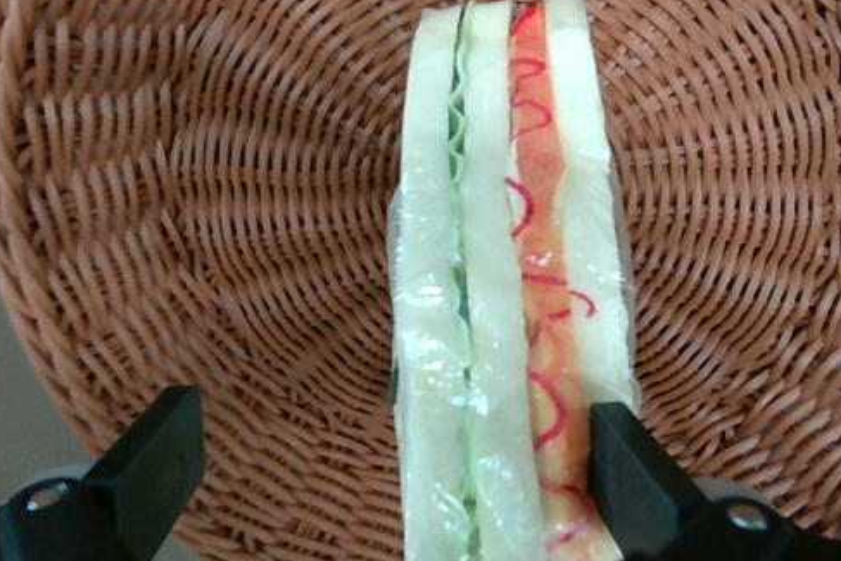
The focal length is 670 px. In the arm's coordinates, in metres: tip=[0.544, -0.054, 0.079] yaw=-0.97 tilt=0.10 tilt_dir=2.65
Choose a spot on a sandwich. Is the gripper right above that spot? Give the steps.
Sandwich: pixel (510, 313)
Where the gripper would land: (404, 397)
Error right in the image ~ 0.026 m
Error up in the image ~ 0.029 m
Image right, in the arm's axes = (cos(yaw), sin(yaw)) = (cos(-0.97), sin(-0.97)) = (0.565, -0.825)
Image up, in the arm's axes = (-sin(yaw), cos(yaw)) = (0.825, 0.565)
Move = error right * image right + error up * image up = 0.026 * (0.565, -0.825) + 0.029 * (0.825, 0.565) = (0.039, -0.005) m
Goal = tip + move = (0.544, -0.054) + (0.039, -0.005) = (0.583, -0.059) m
Distance to move = sqrt(0.039**2 + (-0.005)**2) = 0.039 m
Lined up (within 0.02 m)? 0.039 >= 0.02, so no
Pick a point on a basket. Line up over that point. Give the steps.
Basket: pixel (158, 106)
Where the gripper would land: (404, 397)
Error right in the image ~ -0.089 m
Error up in the image ~ 0.065 m
Image right, in the arm's axes = (cos(yaw), sin(yaw)) = (cos(-0.97), sin(-0.97)) = (0.565, -0.825)
Image up, in the arm's axes = (-sin(yaw), cos(yaw)) = (0.825, 0.565)
Move = error right * image right + error up * image up = -0.089 * (0.565, -0.825) + 0.065 * (0.825, 0.565) = (0.003, 0.110) m
Goal = tip + move = (0.544, -0.054) + (0.003, 0.110) = (0.547, 0.056) m
Distance to move = sqrt(0.003**2 + 0.110**2) = 0.110 m
Lined up before moving (within 0.02 m)? 0.110 >= 0.02, so no
